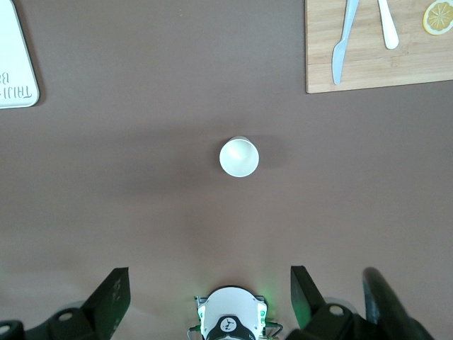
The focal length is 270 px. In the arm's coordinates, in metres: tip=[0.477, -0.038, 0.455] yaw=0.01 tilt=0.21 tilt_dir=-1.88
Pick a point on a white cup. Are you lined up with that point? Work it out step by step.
White cup: at (239, 156)
Spot straight below the gripper: (233, 139)
Offset right in the picture ≈ 0.011 m
Offset up in the picture ≈ -0.041 m
Picture right, in the arm's axes = (cos(yaw), sin(yaw)) = (cos(0.01), sin(0.01)) = (1.000, 0.010)
Picture up, in the arm's axes = (-sin(yaw), cos(yaw)) = (-0.010, 1.000)
Move = offset right · picture right + offset up · picture up = 0.011 · (1.000, 0.010) + (-0.041) · (-0.010, 1.000) = (0.011, -0.041) m
New position = tip + move = (0.477, -0.038) + (0.011, -0.041) = (0.488, -0.079) m
Length of the move = √(0.011² + (-0.041)²) = 0.042 m
Lined up (within 0.02 m)? 0.042 ≥ 0.02, so no
